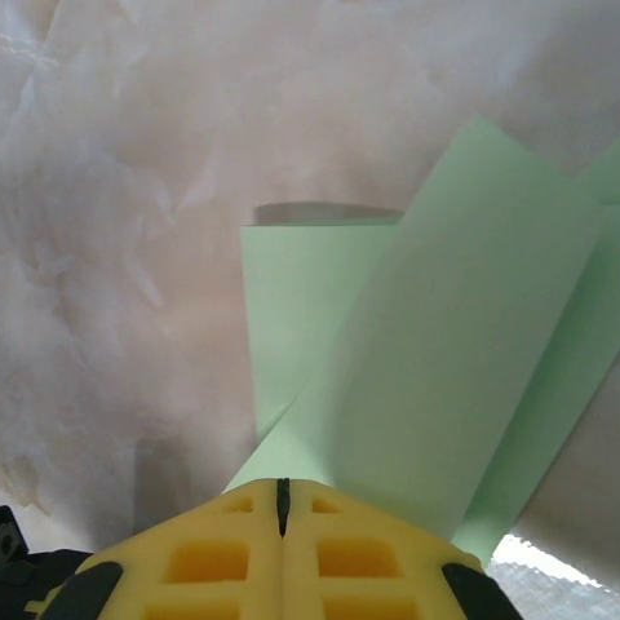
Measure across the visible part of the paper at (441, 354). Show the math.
Actual span ≈ 3.3 cm
Edge pixels: (356, 300), (517, 403)
Apparent span = √((517 − 356)² + (403 − 300)²) = 191 px
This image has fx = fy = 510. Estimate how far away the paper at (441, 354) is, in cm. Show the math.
Depth = focal length × actual span / apparent span = 510 × 3.3 / 191 = 8.8 cm
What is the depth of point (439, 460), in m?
0.088
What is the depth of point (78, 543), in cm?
20.6
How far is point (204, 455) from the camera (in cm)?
14.3
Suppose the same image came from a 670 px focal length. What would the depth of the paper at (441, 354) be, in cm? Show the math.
Depth = focal length × actual span / apparent span = 670 × 3.3 / 191 = 11.6 cm
